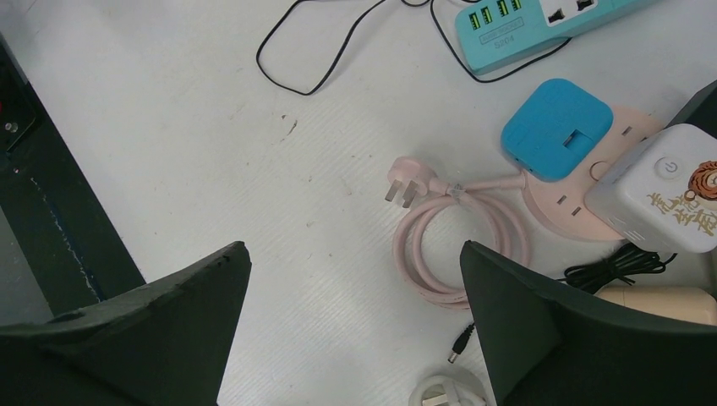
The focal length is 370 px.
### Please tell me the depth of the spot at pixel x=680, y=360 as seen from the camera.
50 millimetres

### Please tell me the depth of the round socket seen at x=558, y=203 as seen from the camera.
267 millimetres

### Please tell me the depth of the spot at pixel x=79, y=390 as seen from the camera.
61 millimetres

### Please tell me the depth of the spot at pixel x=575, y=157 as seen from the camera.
253 millimetres

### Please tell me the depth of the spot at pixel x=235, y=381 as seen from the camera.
355 millimetres

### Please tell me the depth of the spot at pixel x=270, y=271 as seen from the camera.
355 millimetres

